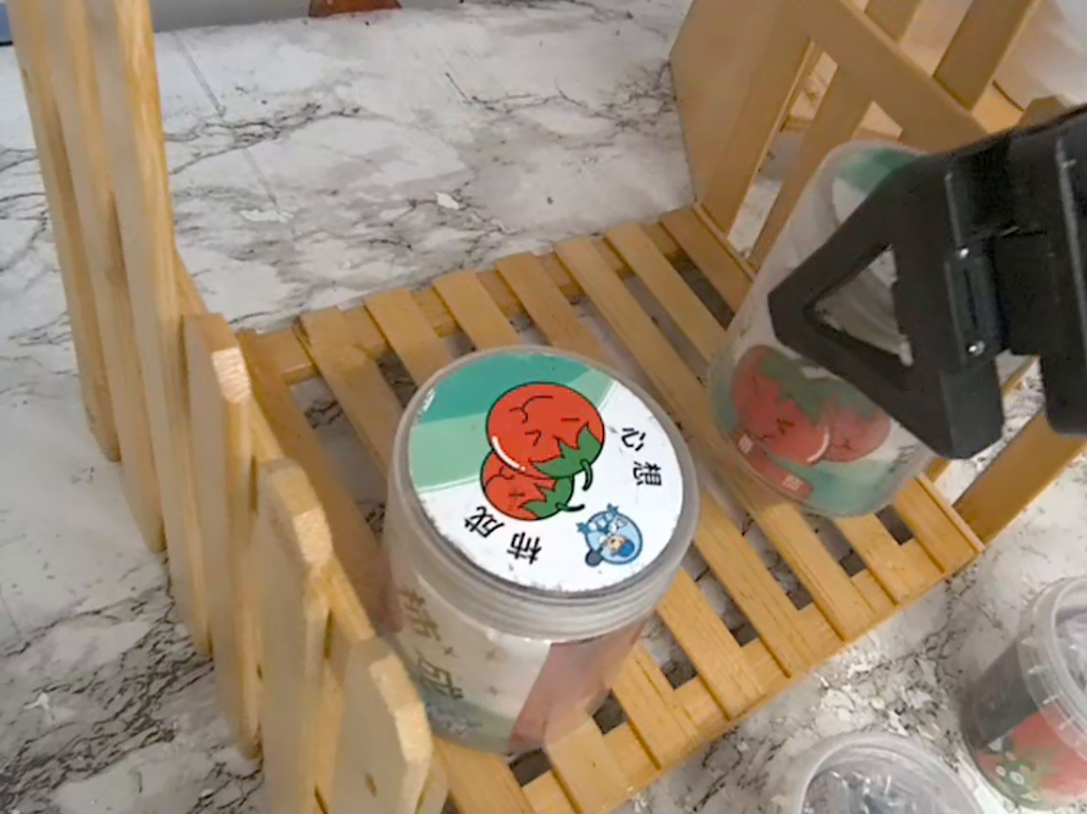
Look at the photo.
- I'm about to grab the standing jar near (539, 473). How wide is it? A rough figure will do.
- About 8 centimeters, judging by the image.
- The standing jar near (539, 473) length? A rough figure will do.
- Around 11 centimeters, longest side.
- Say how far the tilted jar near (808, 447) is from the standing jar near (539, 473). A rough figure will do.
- Estimated: 10 centimeters.
